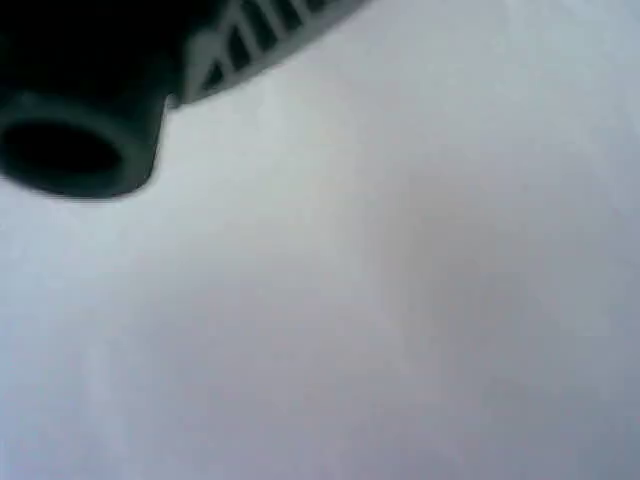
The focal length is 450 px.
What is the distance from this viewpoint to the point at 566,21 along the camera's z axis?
0.156 metres

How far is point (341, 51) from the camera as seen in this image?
0.552 feet

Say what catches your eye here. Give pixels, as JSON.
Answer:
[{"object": "sleeve", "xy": [71, 151]}]
